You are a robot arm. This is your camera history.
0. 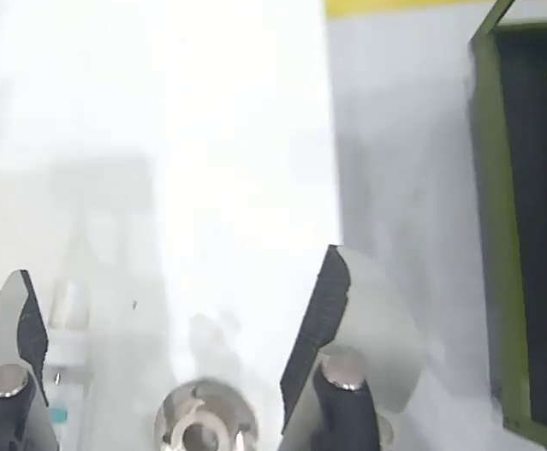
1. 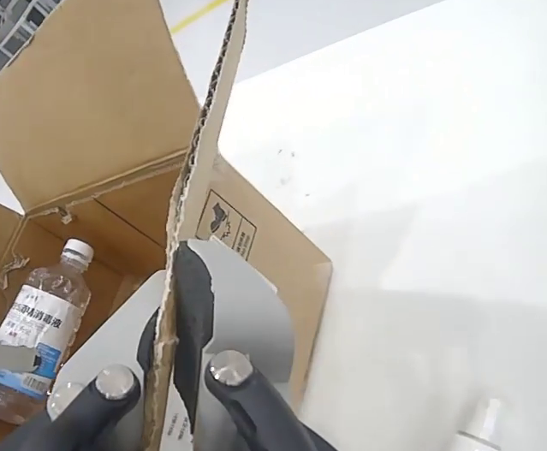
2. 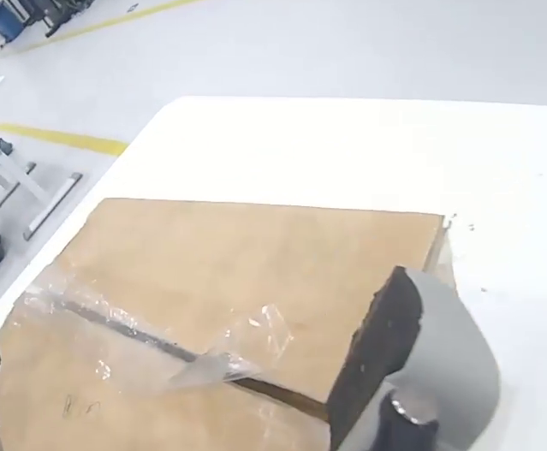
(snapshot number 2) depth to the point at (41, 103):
322.6 cm
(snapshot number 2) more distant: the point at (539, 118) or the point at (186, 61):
The point at (186, 61)
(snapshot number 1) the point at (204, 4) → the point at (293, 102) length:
240.5 cm
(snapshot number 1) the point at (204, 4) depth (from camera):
255.3 cm
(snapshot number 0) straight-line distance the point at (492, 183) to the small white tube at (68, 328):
73.6 cm
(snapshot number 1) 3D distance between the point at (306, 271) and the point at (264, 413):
23.3 cm
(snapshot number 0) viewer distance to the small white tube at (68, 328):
22.8 cm
